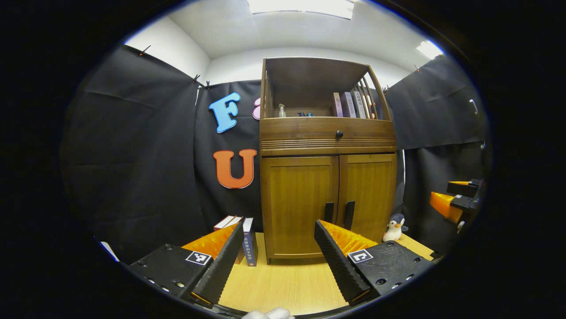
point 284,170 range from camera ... 47.7 cm
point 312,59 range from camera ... 49.9 cm
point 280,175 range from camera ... 47.8 cm
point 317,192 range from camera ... 47.1 cm
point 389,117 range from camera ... 45.5 cm
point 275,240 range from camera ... 48.5 cm
